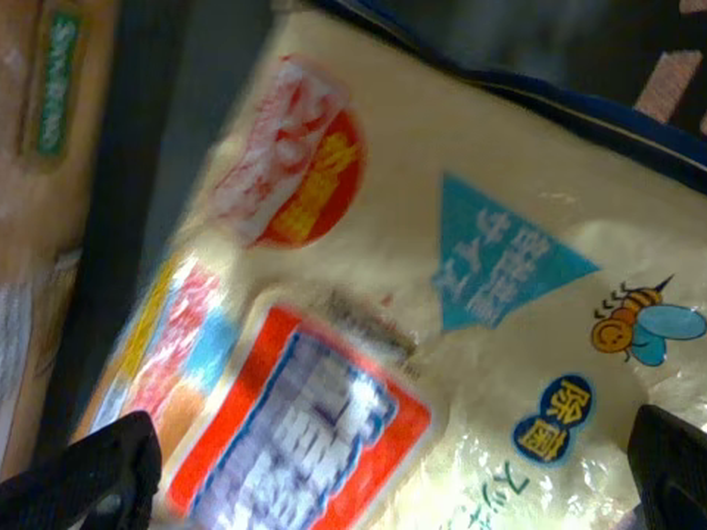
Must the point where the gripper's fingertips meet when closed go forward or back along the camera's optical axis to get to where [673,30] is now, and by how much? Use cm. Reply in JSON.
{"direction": "forward", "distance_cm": 2.1}

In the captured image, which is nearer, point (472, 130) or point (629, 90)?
point (472, 130)

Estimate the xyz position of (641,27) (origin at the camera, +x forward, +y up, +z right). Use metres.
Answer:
(0.123, 0.065, 0.078)

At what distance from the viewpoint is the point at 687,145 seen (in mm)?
87

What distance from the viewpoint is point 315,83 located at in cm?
10.4

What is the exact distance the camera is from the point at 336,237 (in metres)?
0.106

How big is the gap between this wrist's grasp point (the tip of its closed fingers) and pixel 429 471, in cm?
1.2

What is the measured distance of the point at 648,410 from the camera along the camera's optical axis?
84 mm

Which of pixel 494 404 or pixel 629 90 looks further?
pixel 629 90

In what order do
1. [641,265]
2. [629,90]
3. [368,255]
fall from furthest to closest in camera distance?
[629,90] > [368,255] > [641,265]

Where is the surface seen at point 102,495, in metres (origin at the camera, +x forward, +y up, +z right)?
(0.086, -0.040, -0.043)

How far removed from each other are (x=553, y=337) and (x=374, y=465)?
0.046 meters

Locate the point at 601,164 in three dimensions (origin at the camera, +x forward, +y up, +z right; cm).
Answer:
(8.7, 1.9, 4.8)

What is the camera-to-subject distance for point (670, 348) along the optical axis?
8.4cm

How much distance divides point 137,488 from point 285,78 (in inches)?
3.48

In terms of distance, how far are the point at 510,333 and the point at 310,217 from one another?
4.9 centimetres

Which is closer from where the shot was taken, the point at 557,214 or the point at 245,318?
the point at 557,214

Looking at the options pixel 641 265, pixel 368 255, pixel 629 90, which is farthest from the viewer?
pixel 629 90

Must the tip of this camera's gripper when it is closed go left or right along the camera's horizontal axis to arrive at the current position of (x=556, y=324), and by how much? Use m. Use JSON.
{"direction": "right", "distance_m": 0.031}

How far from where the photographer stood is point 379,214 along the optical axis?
10.3cm

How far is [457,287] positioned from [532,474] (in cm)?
3.9

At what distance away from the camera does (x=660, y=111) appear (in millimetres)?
115

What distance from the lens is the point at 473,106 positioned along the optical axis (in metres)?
0.095

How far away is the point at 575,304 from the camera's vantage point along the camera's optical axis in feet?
0.288

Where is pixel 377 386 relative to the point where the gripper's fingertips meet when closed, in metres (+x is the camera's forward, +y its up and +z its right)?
(0.005, 0.009, -0.003)

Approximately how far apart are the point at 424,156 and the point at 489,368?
0.148 feet

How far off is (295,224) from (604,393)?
0.073 meters
